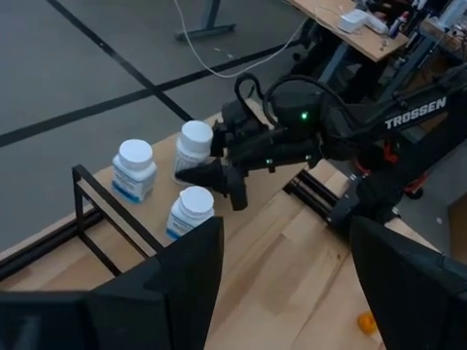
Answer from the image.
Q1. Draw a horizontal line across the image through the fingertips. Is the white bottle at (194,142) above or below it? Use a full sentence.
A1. The white bottle at (194,142) appears above the fingertips in the image.

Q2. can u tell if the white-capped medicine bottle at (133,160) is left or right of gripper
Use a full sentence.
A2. In this image, the white-capped medicine bottle at (133,160) sits on the gripper's left.

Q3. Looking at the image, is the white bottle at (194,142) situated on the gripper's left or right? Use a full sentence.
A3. To bring the tool in line with the white bottle at (194,142), nudge it left.

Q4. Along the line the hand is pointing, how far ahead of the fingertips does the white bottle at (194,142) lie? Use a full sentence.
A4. The forward distance from the fingertips along the gripper's pointing direction to the white bottle at (194,142) is 31.9cm.

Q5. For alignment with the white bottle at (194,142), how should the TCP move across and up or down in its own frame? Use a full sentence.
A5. In the gripper's frame, pointing the fingers straight at the white bottle at (194,142) calls for a shift of 10.3cm to the left and 4.4cm down.

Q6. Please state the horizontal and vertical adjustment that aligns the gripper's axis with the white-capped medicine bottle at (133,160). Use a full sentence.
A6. The sideways and vertical offset from the gripper's axis to the white-capped medicine bottle at (133,160) is 16.7cm to the left and 5.5cm down.

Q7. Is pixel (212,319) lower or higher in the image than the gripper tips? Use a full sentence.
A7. In the image, pixel (212,319) appears lower than the gripper tips.

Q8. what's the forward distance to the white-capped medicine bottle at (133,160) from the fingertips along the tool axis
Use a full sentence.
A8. Along the gripper's pointing direction, the white-capped medicine bottle at (133,160) lies ahead of the fingertips by 26.9cm.

